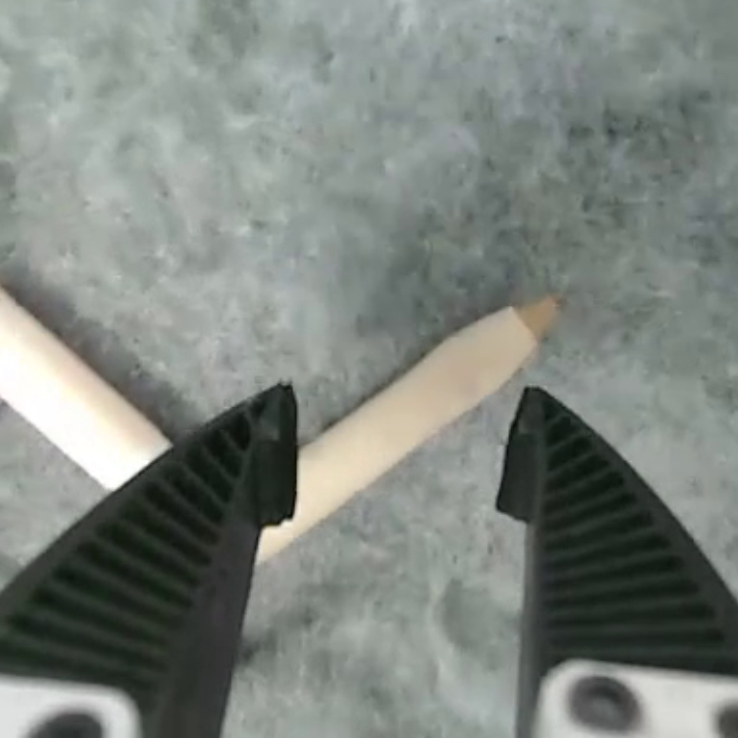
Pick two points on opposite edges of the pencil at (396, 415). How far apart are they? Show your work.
Real span ≈ 1.1 cm
Edges: (379, 393), (419, 445)
Span in the image = √((419 − 379)² + (445 − 393)²) = 66 px
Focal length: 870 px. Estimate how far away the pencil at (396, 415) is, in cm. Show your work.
Distance from the camera = focal length × real span ÷ span in the image = 870 × 1.1 ÷ 66 = 14.5 cm
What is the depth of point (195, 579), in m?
0.095
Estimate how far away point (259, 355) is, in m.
0.149
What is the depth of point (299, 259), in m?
0.145
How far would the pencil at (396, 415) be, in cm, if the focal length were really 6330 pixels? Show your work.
Distance from the camera = focal length × real span ÷ span in the image = 6330 × 1.1 ÷ 66 = 105.5 cm
